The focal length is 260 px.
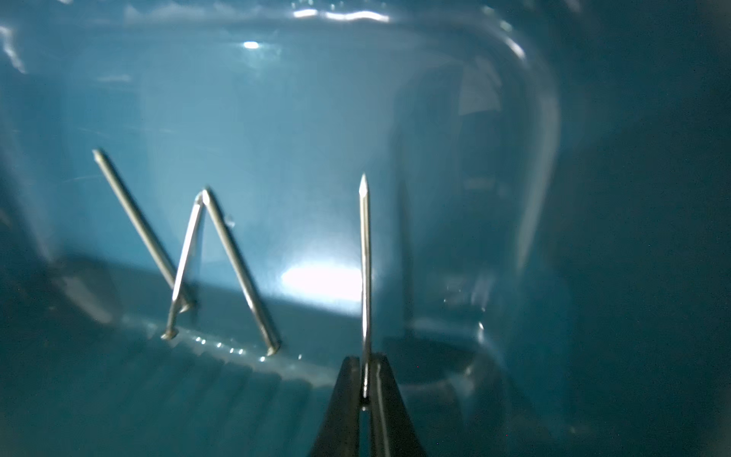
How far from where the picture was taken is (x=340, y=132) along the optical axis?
3.29 inches

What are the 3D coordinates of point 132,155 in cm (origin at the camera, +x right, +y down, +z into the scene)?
(-9.6, -2.6, 10.7)

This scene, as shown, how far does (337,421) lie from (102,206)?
13.9cm

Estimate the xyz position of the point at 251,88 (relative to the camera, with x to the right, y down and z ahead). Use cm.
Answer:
(-3.7, -4.2, 8.5)

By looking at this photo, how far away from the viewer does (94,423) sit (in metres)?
0.108

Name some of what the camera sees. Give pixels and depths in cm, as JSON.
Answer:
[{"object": "single nail", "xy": [364, 258], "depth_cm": 9.3}]

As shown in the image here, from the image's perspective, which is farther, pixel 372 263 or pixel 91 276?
pixel 91 276

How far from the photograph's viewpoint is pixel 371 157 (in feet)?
0.275

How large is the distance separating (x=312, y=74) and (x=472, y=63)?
0.046 meters

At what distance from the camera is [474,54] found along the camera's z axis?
67 mm

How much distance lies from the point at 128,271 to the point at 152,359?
43mm

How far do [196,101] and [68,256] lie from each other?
4.59 inches

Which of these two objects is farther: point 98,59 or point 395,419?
point 98,59

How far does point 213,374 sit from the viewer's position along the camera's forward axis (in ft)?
0.414

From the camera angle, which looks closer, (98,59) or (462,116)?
(462,116)

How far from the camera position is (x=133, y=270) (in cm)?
12.9

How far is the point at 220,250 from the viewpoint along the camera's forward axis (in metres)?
0.112

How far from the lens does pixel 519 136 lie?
7.0 centimetres
